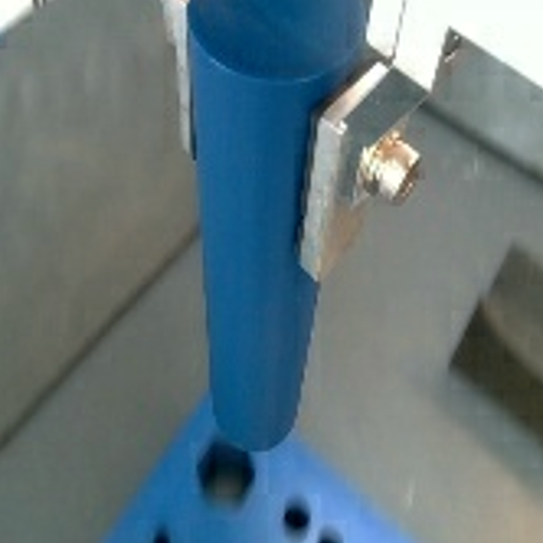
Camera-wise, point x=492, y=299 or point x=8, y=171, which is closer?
point x=8, y=171

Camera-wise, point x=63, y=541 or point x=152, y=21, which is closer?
point x=63, y=541

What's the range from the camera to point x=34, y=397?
42.2 centimetres

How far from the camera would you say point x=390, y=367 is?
46.6 centimetres

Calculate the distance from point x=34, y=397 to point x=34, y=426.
1.9 centimetres

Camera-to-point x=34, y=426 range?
41.8 centimetres

